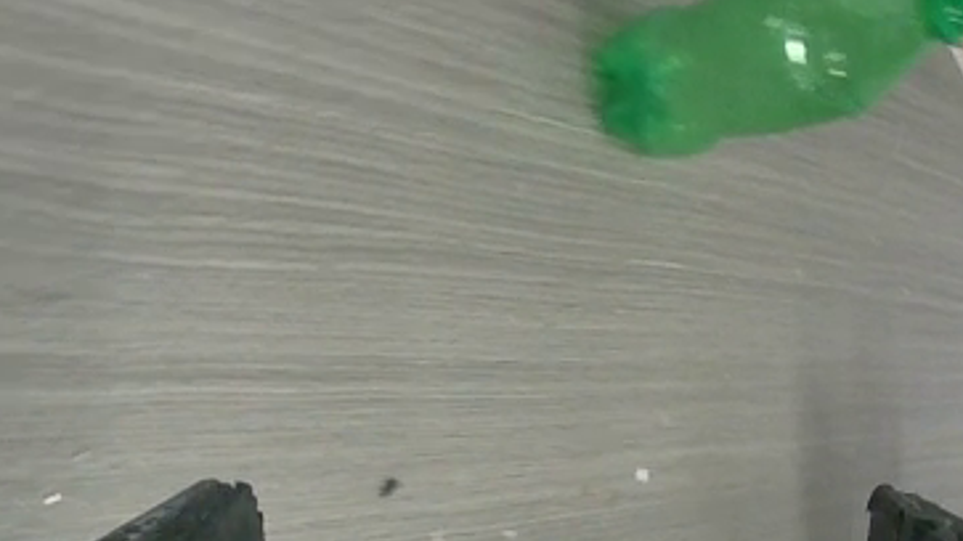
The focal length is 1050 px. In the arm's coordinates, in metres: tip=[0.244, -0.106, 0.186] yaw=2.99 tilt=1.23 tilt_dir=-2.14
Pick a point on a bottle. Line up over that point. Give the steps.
Bottle: at (797, 46)
Spot straight below the gripper: (51, 516)
Offset right in the picture ≈ 0.201 m
Offset up in the picture ≈ 0.168 m
Picture right, in the arm's axes = (cos(yaw), sin(yaw)) = (cos(2.99), sin(2.99)) = (-0.989, 0.151)
Picture up, in the arm's axes = (-sin(yaw), cos(yaw)) = (-0.151, -0.989)
Move = offset right × picture right + offset up × picture up = 0.201 × (-0.989, 0.151) + 0.168 × (-0.151, -0.989) = (-0.224, -0.136) m
Goal = tip + move = (0.244, -0.106) + (-0.224, -0.136) = (0.020, -0.242) m
Distance to move = √((-0.224)² + (-0.136)²) = 0.262 m
Lined up to begin with (within 0.02 m)? 0.262 ≥ 0.02, so no
